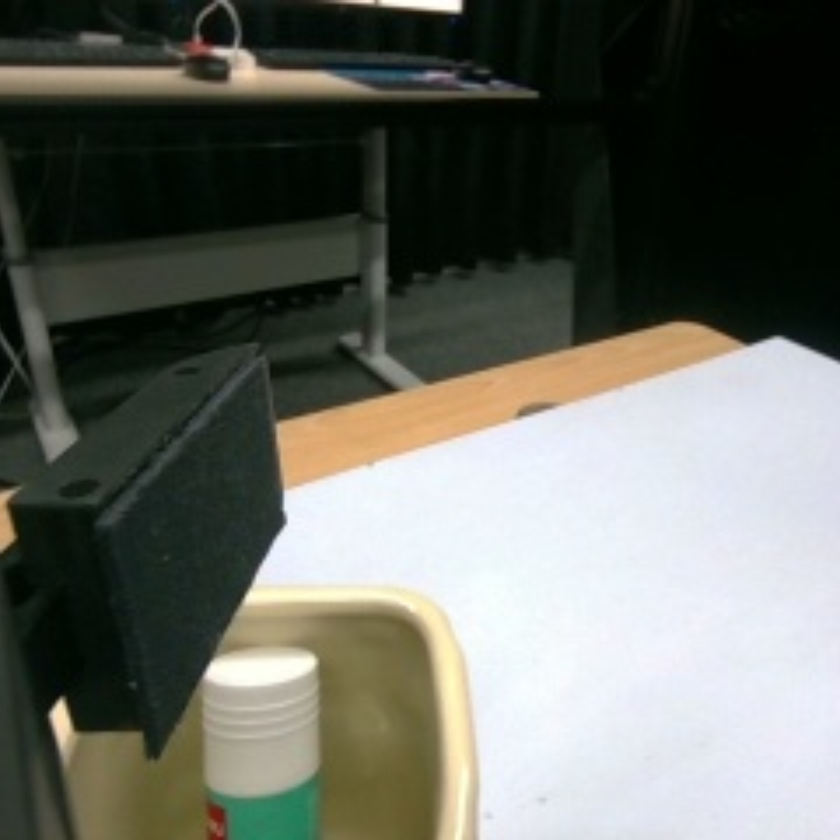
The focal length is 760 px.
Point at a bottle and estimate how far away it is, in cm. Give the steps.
Position in the image: (264, 743)
Edge pixels: (204, 743), (316, 743)
Size in pixels = 316 - 204 = 112 px
Actual size ~ 2.4 cm
Depth = focal length * actual size / size in pixels = 760 * 2.4 / 112 = 16.3 cm
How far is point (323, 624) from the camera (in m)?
0.181
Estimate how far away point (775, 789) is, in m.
0.266
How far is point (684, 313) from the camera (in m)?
1.612
